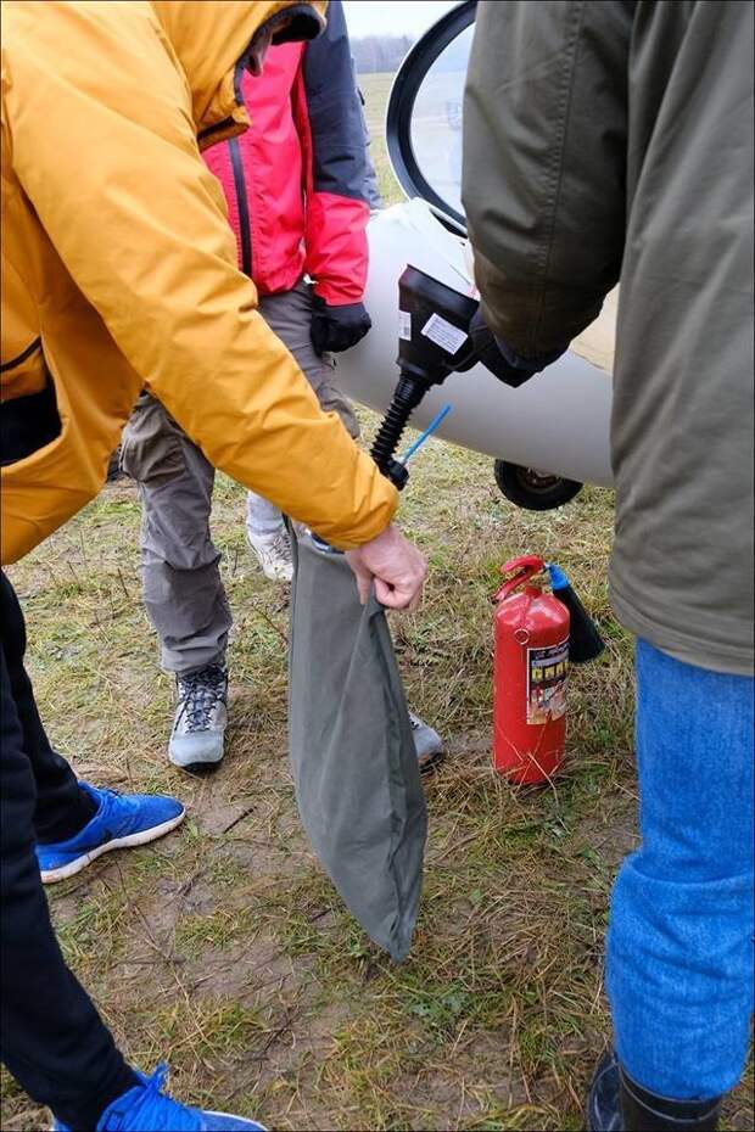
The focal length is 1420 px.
Between the grey hiking boot located at [200, 719] and the fuel nozzle located at [423, 357], what's the distance (cm)? Spell it out. Answer: One hundred centimetres
What depth does the camera see the grey canvas bag at (cm)? Spell it out. Answer: Two hundred nineteen centimetres
What would you say the width of the blue sneaker located at [162, 1114] is (cm)? Spell it out. Answer: Nine centimetres
From the image, estimate how long the blue sneaker located at [162, 1114] really is. Measure in cm. Spell it out. Answer: Twenty-nine centimetres
Determine the length of the red fire extinguisher. Measure in cm. Spell it out. Answer: Forty-two centimetres
how long is the thing, the grey canvas bag
Measure in cm. Spell it out. Answer: Sixty-seven centimetres
Of the fuel nozzle and the blue sneaker located at [162, 1114], which one is farther from the camera? Answer: The fuel nozzle
